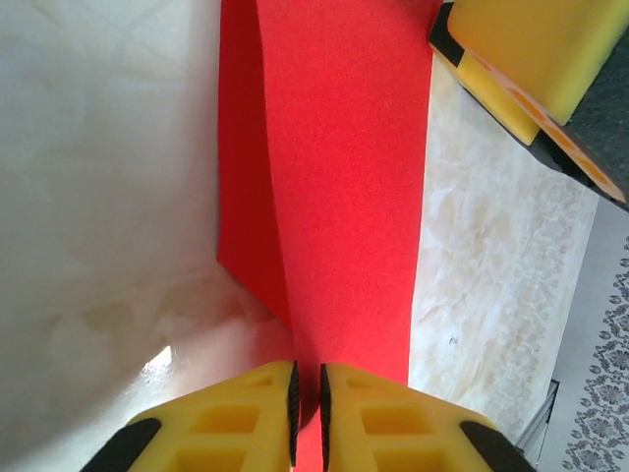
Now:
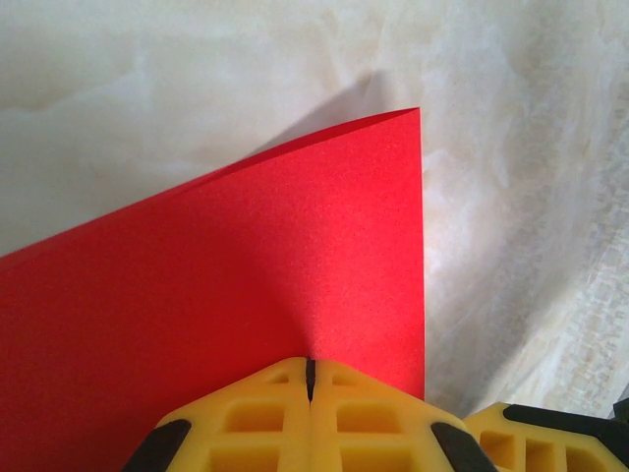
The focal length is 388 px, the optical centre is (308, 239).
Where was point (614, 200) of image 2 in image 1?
[544, 186]
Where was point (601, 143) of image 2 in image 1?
hidden
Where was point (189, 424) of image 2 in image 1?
on the gripper
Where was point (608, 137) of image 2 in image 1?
hidden
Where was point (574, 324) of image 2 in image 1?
[512, 283]
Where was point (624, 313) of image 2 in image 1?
[545, 314]
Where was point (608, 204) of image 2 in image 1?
[541, 185]
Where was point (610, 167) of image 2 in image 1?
hidden
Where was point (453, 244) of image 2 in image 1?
[450, 114]
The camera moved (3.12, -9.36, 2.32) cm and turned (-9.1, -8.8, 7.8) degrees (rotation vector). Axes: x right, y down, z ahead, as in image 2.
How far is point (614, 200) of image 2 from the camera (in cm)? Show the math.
In image 1: (544, 186)
Lens distortion: small
With the camera's turn undone = (544, 186) rotated by (9.1, 8.8, -7.8) degrees = (633, 69)
Disparity in y = 69 − 200 = -131 px
Pixels from centre = 69 − 239 = -170 px
Depth = (focal length × move down − pixels from centre × move ahead) ÷ disparity = (388 × (-9.36) − (-170) × 2.32) ÷ (-131) = (-3631.68 − (-394.4)) ÷ (-131) = -3237.28 ÷ (-131) = 24.7 cm
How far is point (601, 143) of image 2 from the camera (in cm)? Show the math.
In image 1: hidden, so can't triangulate
Depth ≈ 20.1 cm
